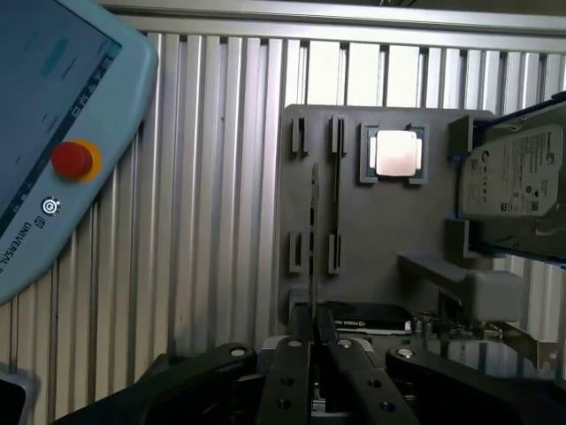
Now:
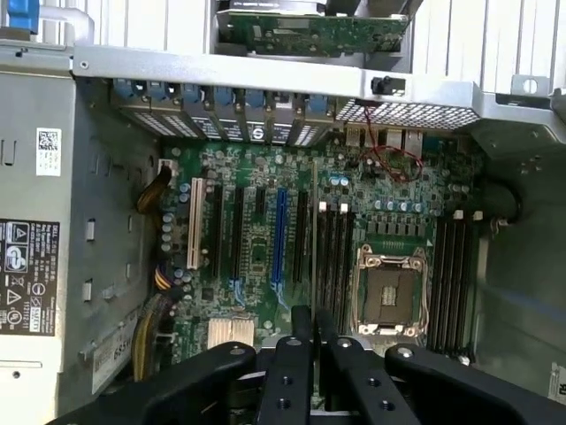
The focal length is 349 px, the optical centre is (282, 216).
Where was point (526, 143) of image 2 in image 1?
out of view
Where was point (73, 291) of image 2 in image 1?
out of view
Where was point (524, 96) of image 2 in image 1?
out of view
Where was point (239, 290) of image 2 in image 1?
out of view
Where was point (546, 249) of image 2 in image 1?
out of view
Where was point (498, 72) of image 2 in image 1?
out of view
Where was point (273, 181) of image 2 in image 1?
out of view
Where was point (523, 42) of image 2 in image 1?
out of view
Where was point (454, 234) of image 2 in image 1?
out of view
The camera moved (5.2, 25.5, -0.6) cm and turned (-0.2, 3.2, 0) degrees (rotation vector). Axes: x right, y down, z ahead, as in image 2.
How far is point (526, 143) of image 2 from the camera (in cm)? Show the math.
In image 1: out of view, so can't triangulate
Depth by eye ≈ 25.6 cm
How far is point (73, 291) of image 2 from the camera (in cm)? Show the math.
In image 1: out of view, so can't triangulate
Depth by eye ≈ 20.5 cm
